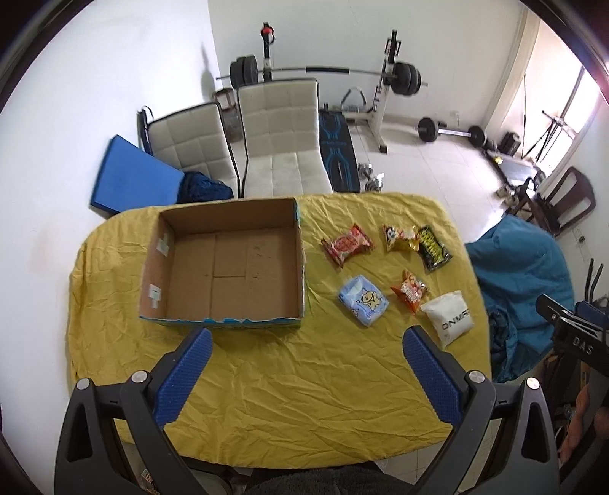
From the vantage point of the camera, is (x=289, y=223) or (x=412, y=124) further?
(x=412, y=124)

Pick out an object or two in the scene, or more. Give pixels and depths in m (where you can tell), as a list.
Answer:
- blue beanbag (522, 274)
- light blue pack (364, 301): 0.437 m
- white pouch (451, 316): 0.393 m
- blue mat (133, 179): 0.670 m
- yellow-covered table (286, 381): 0.373 m
- empty open cardboard box (228, 267): 0.470 m

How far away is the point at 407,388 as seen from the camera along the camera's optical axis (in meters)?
0.361

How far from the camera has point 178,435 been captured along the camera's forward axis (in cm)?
30.4

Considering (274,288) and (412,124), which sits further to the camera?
(412,124)

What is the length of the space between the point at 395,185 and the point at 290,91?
1.054 meters

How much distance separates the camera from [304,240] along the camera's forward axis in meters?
0.506

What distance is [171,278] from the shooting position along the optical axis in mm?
454

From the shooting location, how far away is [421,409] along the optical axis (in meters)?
0.340

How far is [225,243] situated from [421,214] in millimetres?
486

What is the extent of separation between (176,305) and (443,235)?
645 mm

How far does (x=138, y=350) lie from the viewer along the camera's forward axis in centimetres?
37.5

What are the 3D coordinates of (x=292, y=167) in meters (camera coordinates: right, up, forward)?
(-0.080, 0.444, 1.077)

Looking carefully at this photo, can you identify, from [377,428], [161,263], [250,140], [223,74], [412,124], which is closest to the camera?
[377,428]

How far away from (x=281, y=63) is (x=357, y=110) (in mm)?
862

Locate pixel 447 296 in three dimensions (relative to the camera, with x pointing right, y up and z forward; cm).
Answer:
(29.7, -8.4, 42.8)

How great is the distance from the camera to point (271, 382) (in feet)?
1.219

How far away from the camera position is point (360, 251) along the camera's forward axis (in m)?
0.492
